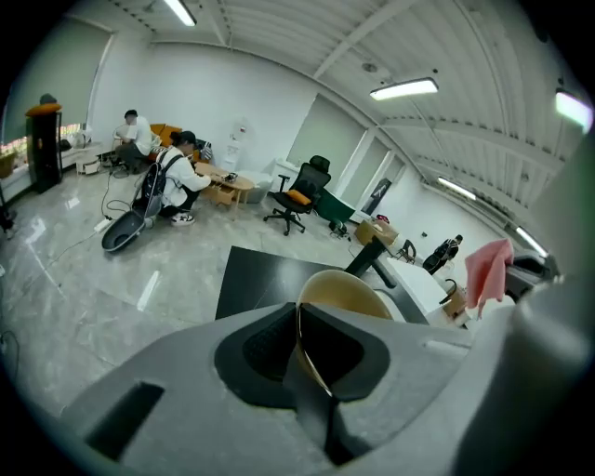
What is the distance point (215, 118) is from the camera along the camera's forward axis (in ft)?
6.738

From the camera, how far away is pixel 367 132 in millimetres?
2961

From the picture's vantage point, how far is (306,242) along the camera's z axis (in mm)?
2093

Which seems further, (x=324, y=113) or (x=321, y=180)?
(x=324, y=113)

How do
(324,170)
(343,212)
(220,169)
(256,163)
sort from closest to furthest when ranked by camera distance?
1. (220,169)
2. (324,170)
3. (256,163)
4. (343,212)

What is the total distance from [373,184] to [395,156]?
1191mm

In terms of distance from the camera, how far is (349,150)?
10.530 feet

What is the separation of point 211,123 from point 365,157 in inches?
149.56

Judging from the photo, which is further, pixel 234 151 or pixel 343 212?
pixel 343 212

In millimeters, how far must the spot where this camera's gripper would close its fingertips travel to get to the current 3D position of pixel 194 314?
1040

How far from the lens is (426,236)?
367.6 cm

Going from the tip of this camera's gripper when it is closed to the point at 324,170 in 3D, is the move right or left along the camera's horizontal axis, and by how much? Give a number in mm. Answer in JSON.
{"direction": "right", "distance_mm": 410}

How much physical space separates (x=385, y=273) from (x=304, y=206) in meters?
1.705

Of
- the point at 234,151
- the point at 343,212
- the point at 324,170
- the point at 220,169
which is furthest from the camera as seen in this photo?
the point at 343,212

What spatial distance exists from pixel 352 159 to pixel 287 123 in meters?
1.899

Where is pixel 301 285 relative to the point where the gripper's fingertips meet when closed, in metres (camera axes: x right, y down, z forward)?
(0.002, 0.086, 0.248)

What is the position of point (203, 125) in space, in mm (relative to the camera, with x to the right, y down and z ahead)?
(-1881, -2141, 2059)

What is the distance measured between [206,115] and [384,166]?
4633mm

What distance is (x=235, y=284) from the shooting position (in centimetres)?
27.7

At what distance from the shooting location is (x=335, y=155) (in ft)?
10.562

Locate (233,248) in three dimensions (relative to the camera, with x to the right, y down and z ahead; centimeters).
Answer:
(-17.2, 4.1, 35.7)

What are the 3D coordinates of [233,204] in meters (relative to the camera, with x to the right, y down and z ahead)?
(-1.001, -0.460, 2.059)

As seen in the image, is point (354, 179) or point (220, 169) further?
point (354, 179)

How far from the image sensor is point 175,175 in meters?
0.902

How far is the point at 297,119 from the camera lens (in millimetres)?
2497

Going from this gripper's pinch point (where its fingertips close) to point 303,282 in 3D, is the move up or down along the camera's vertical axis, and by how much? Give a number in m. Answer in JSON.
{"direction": "down", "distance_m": 0.080}

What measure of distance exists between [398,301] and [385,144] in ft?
14.349
